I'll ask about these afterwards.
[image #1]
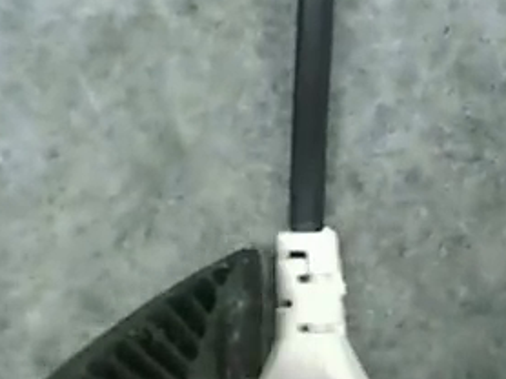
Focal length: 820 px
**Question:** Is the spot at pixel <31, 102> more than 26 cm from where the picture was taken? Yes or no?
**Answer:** No.

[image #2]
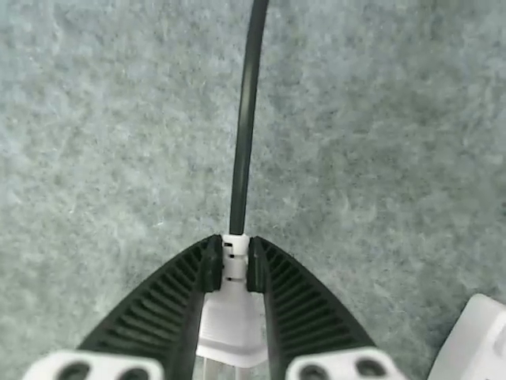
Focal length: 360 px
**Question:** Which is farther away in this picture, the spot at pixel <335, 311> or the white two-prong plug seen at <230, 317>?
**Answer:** The white two-prong plug seen at <230, 317>.

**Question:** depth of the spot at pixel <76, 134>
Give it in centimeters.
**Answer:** About 14.4 cm.

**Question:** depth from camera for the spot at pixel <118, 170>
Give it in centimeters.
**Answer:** About 14.6 cm.

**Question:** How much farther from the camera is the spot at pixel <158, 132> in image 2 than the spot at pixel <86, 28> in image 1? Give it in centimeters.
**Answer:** 2.8 cm.

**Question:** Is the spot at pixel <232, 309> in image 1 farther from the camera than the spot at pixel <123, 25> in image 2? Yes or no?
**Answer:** No.

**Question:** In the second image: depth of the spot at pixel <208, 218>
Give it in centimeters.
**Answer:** About 15.0 cm.

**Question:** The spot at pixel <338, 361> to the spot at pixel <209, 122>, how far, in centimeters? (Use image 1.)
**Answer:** About 3.9 cm.

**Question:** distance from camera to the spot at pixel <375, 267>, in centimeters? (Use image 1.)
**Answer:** About 13.1 cm.

